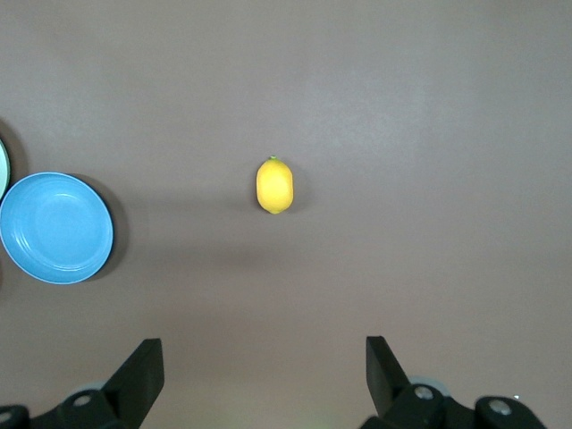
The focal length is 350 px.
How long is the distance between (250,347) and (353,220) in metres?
0.307

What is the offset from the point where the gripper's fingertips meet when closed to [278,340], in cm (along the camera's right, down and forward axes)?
(-0.7, 17.3, 48.3)

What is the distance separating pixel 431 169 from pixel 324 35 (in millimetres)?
282

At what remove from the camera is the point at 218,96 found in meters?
0.574

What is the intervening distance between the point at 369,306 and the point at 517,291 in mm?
266

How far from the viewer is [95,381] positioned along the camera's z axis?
0.673m

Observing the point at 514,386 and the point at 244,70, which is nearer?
the point at 244,70

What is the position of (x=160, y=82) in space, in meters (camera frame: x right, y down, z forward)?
(-0.212, -0.222, 0.572)

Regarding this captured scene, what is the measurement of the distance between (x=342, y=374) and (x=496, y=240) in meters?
0.372

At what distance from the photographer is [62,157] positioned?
23.53 inches

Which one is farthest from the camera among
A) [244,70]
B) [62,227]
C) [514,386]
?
[514,386]

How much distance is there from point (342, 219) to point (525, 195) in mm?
314

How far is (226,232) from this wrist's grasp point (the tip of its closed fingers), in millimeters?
462

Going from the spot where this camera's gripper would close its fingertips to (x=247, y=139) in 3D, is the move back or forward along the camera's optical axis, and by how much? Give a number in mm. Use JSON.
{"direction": "forward", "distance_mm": 421}

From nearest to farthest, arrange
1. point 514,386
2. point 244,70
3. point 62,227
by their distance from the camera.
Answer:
point 244,70 < point 62,227 < point 514,386

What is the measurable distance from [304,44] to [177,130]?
9.99 inches

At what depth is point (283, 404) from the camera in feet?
2.200

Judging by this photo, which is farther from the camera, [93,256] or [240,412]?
[240,412]

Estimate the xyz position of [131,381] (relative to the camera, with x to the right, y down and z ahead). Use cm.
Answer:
(-5.4, 5.7, 11.9)

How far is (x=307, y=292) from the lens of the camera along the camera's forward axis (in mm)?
629

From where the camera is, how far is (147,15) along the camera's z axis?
21.84 inches

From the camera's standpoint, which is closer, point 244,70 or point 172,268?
point 244,70

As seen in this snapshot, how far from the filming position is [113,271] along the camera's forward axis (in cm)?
63.2

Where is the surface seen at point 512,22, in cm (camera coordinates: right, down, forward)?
(35.5, -30.5, 54.2)

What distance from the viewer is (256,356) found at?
0.654m

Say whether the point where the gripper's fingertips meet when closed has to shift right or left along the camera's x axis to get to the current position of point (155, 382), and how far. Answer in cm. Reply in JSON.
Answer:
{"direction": "left", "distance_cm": 4.3}

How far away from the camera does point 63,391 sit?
2.228 feet
